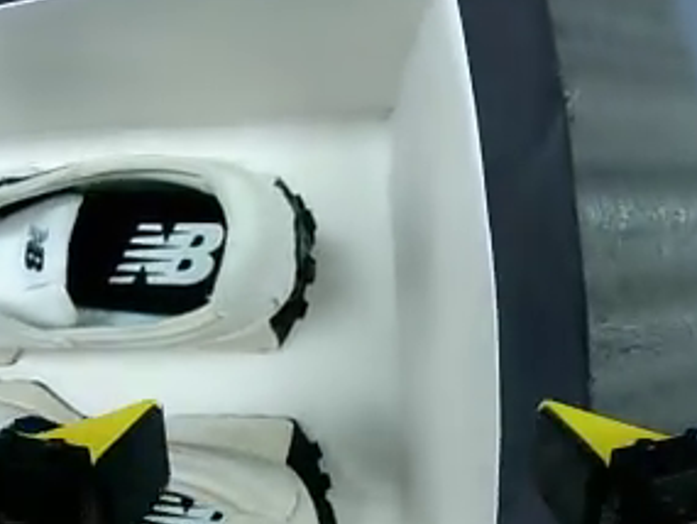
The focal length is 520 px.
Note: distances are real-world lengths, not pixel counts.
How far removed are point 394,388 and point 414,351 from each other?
0.038 metres

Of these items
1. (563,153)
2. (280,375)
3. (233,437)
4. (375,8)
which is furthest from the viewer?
(563,153)

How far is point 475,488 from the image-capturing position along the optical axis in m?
0.149

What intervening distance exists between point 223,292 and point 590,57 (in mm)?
284

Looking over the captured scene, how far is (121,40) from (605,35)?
308 mm

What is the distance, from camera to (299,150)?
0.928ft

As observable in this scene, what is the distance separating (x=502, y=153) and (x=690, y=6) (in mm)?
536

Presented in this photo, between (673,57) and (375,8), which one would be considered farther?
(673,57)

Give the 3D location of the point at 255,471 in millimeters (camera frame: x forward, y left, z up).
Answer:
(211, 40, -92)

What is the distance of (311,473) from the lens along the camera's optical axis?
10.03 inches

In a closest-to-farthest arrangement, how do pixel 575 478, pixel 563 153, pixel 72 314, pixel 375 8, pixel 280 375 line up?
pixel 575 478 < pixel 375 8 < pixel 72 314 < pixel 280 375 < pixel 563 153

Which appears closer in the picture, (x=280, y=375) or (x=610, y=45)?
(x=280, y=375)

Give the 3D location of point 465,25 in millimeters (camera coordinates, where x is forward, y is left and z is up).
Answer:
(298, -75, 149)

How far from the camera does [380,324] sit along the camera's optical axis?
0.910 ft

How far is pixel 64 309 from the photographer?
0.189 m

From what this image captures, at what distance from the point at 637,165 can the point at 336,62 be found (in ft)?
0.711

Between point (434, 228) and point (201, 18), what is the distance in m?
0.117

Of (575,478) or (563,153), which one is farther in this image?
(563,153)

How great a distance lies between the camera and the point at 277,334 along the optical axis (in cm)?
26.1

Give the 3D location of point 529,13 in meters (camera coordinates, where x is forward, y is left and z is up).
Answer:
(0.302, -0.122, 0.164)

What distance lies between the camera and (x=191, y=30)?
6.90 inches

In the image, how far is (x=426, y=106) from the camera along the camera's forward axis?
189mm

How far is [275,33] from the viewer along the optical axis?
0.182 metres
